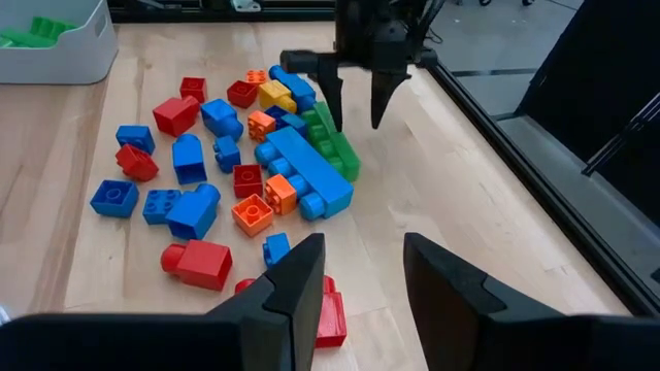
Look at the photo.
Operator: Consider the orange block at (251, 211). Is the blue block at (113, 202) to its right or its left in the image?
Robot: Left.
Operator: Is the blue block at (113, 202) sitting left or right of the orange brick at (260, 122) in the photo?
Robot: Left.
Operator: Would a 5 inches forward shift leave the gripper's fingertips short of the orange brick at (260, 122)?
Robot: Yes.
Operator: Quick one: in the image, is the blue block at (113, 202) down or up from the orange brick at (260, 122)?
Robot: Down.
